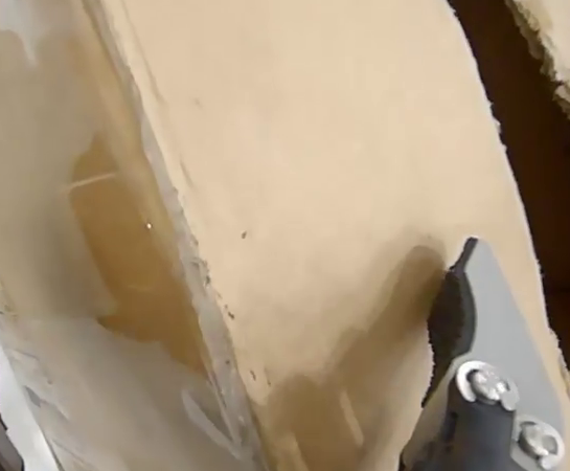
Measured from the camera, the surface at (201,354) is 3.6 inches away.
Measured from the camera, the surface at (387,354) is 4.5 inches away.
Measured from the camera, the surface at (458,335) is 4.1 inches away.
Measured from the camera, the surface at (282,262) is 3.8 inches away.
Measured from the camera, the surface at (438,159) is 5.6 inches away.
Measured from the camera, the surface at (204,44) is 3.6 inches away.
